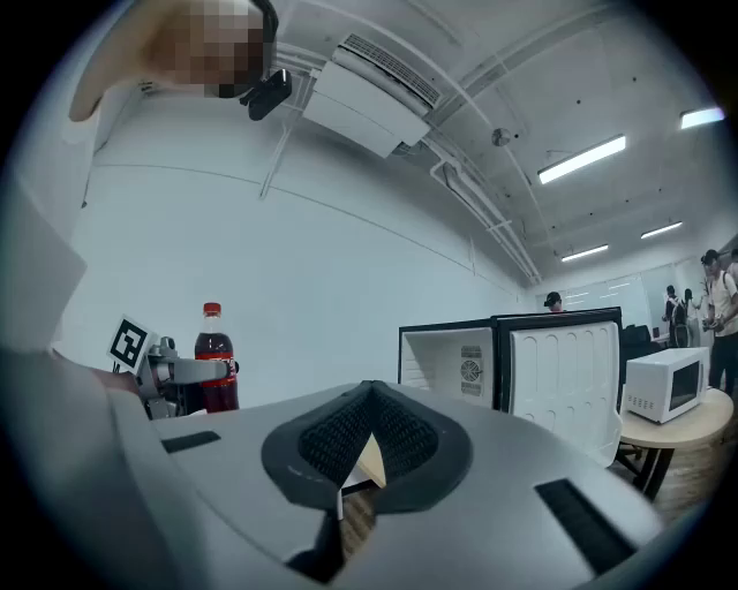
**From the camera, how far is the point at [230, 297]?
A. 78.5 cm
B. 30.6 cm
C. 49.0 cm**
A

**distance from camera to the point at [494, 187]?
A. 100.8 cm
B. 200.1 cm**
B

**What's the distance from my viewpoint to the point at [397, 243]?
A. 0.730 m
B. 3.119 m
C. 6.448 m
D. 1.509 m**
D

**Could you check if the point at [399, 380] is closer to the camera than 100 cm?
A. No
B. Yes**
B

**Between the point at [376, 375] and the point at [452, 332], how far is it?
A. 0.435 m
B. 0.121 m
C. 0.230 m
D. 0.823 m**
D

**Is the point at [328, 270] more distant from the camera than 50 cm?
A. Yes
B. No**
A

